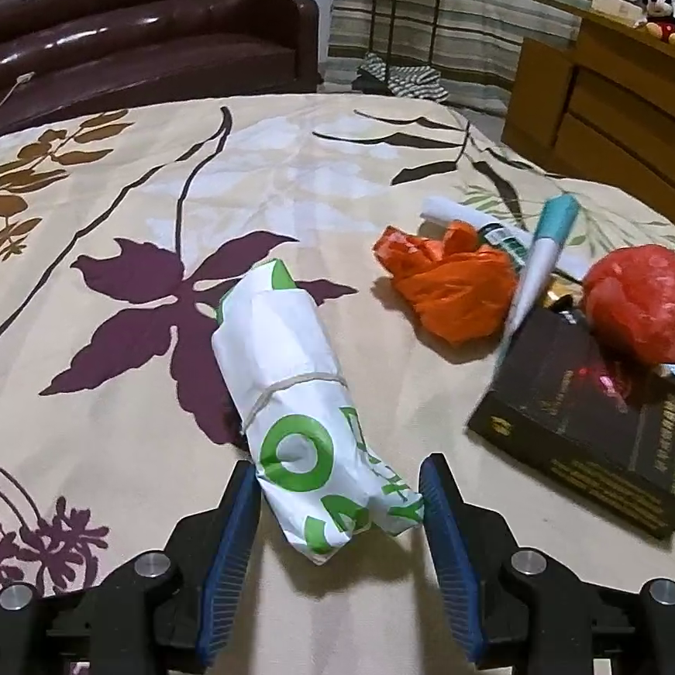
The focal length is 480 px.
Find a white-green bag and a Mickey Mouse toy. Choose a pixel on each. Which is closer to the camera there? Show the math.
White-green bag: pixel (325, 487), depth ≈ 10.7 cm
Mickey Mouse toy: pixel (665, 11), depth ≈ 93.4 cm
Comparison: 10.7 < 93.4
Closer: white-green bag
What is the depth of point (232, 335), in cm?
13.0
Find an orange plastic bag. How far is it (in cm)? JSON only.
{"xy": [458, 284], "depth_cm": 17.0}
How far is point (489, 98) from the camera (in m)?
1.947
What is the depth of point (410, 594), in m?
0.122
